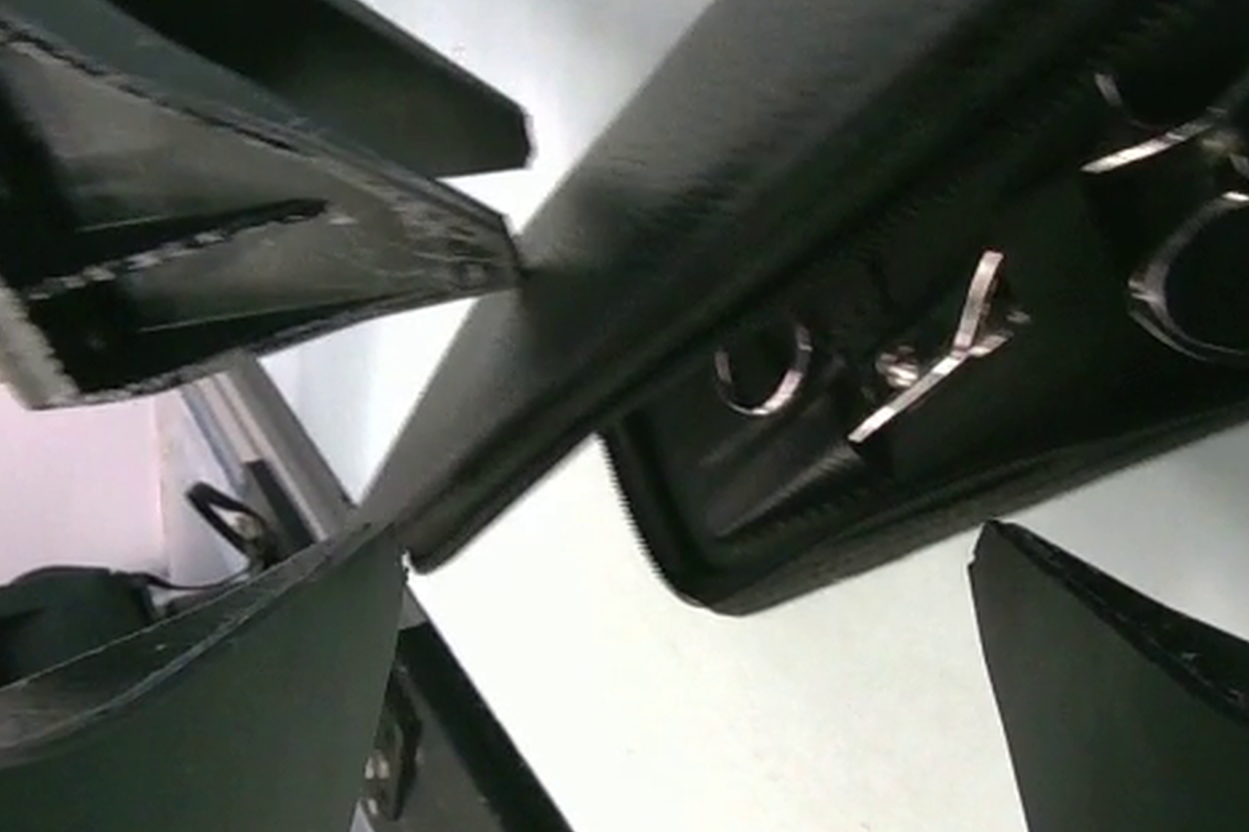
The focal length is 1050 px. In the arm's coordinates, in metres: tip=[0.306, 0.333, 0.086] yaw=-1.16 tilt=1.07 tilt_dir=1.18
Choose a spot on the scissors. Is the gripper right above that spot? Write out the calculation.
Scissors: pixel (964, 324)
Going straight down, the gripper lands at: (947, 476)
Gap right in the picture ≈ 0.002 m
Gap up in the picture ≈ 0.027 m
Picture right, in the arm's axes = (cos(yaw), sin(yaw)) = (cos(-1.16), sin(-1.16)) = (0.399, -0.917)
Picture up, in the arm's axes = (-sin(yaw), cos(yaw)) = (0.917, 0.399)
Move = gap right × picture right + gap up × picture up = 0.002 × (0.399, -0.917) + 0.027 × (0.917, 0.399) = (0.026, 0.009) m
New position = tip + move = (0.306, 0.333) + (0.026, 0.009) = (0.332, 0.342) m
Distance to move = √(0.026² + 0.009²) = 0.028 m
Lined up (within 0.02 m)? 0.028 ≥ 0.02, so no
